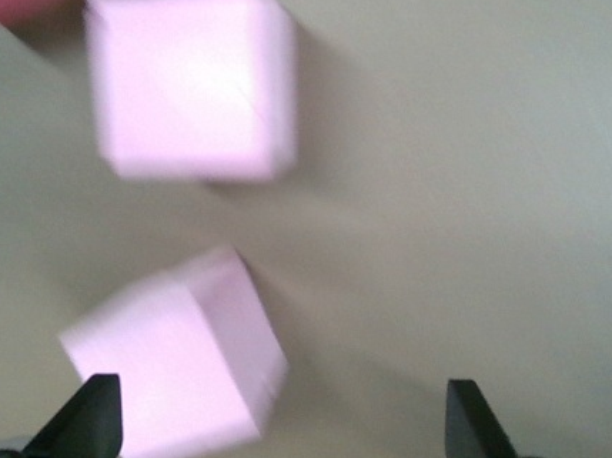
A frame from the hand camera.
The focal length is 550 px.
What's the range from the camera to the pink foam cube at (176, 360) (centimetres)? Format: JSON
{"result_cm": 21.9}
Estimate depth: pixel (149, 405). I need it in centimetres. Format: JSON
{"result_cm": 22.6}
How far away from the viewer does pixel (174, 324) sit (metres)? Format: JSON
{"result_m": 0.216}
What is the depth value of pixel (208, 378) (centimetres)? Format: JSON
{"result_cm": 21.9}
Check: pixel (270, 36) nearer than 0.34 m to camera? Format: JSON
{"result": true}
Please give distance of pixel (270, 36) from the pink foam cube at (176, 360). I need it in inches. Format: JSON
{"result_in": 5.0}
